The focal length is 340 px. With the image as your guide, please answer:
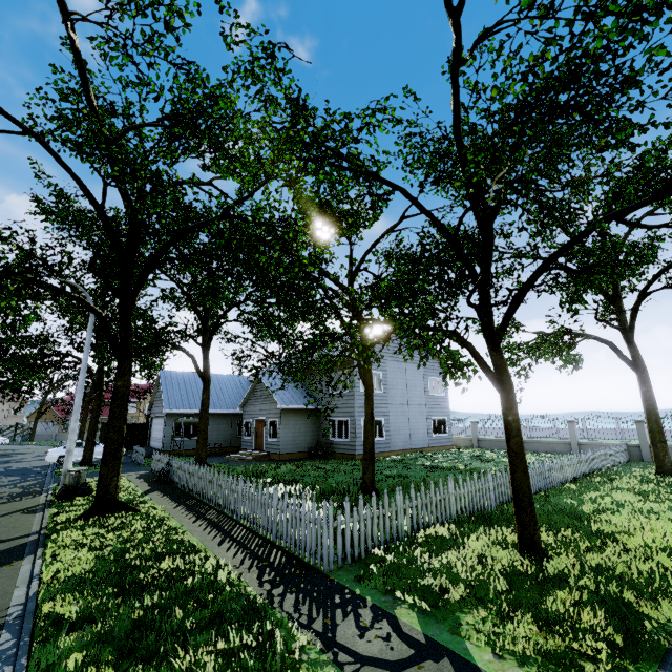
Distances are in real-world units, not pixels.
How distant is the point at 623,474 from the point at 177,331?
2575cm

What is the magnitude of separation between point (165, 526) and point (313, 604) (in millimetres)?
5507

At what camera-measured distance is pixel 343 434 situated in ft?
69.4

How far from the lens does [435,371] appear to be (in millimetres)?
26469

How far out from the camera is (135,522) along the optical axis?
913cm

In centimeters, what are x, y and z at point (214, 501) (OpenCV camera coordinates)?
(-387, 527, 1071)

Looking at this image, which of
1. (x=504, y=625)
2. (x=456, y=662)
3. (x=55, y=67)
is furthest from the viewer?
(x=55, y=67)

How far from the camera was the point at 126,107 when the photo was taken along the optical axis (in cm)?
1163

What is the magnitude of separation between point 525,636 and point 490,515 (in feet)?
15.0

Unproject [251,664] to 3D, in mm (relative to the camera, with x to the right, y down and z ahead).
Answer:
(-924, 3588, 3674)

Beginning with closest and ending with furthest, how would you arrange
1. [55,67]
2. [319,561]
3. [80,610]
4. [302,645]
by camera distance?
[302,645] < [80,610] < [319,561] < [55,67]

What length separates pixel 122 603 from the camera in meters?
4.95

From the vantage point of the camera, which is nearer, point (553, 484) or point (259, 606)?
point (259, 606)

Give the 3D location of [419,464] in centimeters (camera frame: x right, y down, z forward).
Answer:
(453, 699, 1825)

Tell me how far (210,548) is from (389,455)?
15967 millimetres

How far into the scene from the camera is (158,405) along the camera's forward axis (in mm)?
27641

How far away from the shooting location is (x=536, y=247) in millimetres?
9445

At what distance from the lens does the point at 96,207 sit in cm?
1134

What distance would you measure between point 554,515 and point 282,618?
7.78 m

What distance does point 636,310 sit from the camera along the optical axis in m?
15.2

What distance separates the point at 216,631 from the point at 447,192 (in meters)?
15.2

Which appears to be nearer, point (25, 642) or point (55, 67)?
point (25, 642)

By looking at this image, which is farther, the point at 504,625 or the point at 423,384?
the point at 423,384
